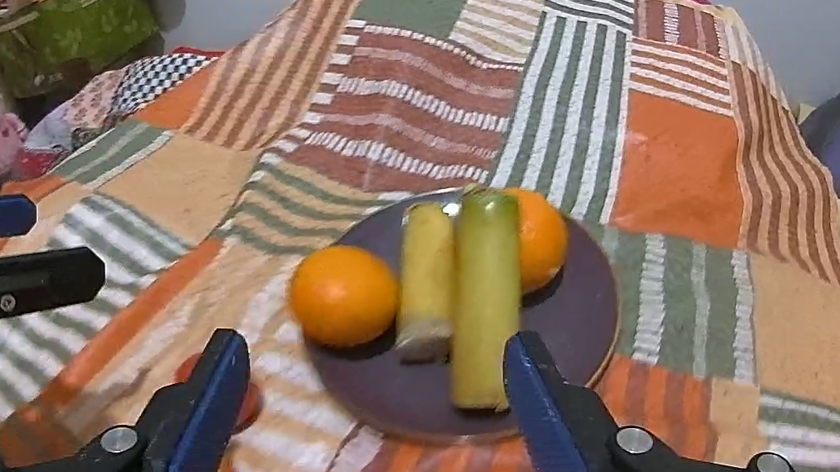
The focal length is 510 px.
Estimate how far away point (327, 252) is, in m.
0.290
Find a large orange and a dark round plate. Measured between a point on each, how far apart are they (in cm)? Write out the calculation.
Large orange: at (339, 290), depth ≈ 27.0 cm
Dark round plate: at (394, 397), depth ≈ 25.9 cm
Offset in the image plane ≈ 6.4 cm
Depth offset = 27.0 - 25.9 = 1.1 cm
Total distance = sqrt(offset in the image plane^2 + depth offset^2) = sqrt(6.4^2 + 1.1^2) = 6.5 cm
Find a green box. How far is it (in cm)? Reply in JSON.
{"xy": [99, 18], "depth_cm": 127.0}
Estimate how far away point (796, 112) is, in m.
1.053
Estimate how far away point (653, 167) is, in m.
0.371
